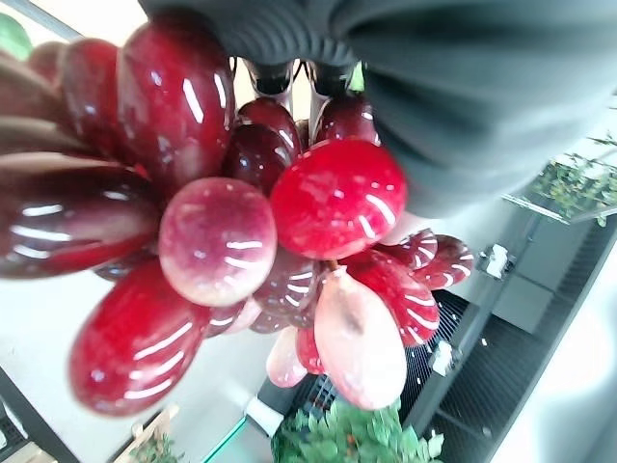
Question: Quick one: depth of the spot at <417, 85>?
a: 26 mm b: 56 mm c: 118 mm
Answer: b: 56 mm

Question: For this image, determine the depth of the spot at <93, 357>.
a: 119 mm b: 422 mm c: 224 mm d: 63 mm
Answer: d: 63 mm

Question: What's the as-the-crow-flies distance from the spot at <318, 64> to the spot at <417, 85>?
a: 179 mm b: 51 mm c: 27 mm d: 96 mm
Answer: b: 51 mm

Question: From where this photo was taken, how far away is the spot at <205, 45>?
a: 16 mm b: 32 mm c: 64 mm d: 129 mm
Answer: c: 64 mm

Question: Along the viewing direction, how far away is the spot at <560, 78>?
a: 95 mm b: 46 mm c: 23 mm
Answer: b: 46 mm

Question: Which is the far one, the spot at <134, 353> or the spot at <318, 64>?
a: the spot at <318, 64> b: the spot at <134, 353>
Answer: a: the spot at <318, 64>

Question: Find the distance between the spot at <255, 273> and the camera.
a: 135 mm b: 65 mm
Answer: b: 65 mm

Question: Estimate, in the real 3D scene, the distance from the spot at <255, 273> to the spot at <560, 78>.
a: 63 mm b: 110 mm
Answer: a: 63 mm

